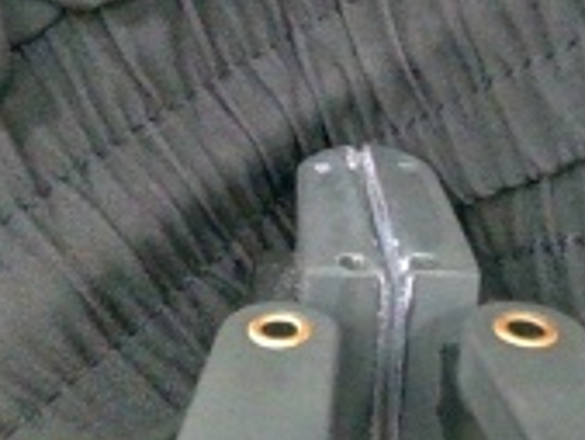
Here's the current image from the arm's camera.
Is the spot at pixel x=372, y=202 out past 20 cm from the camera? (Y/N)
N.
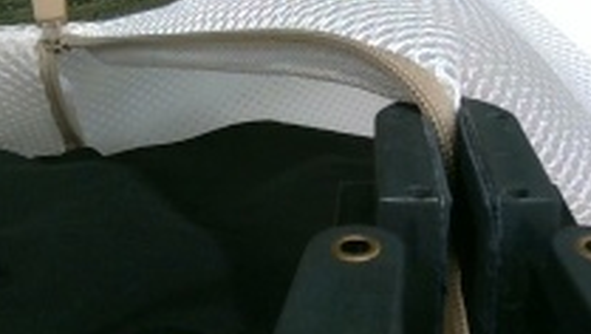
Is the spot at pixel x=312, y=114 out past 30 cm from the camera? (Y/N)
N.
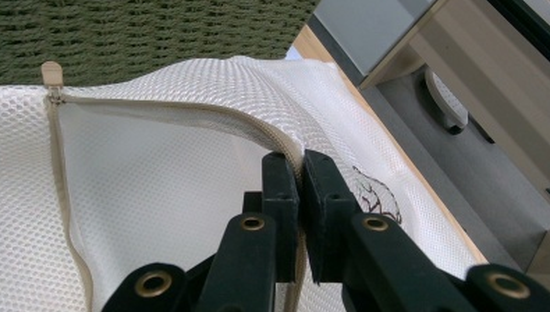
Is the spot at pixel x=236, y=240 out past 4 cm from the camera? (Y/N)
Y.
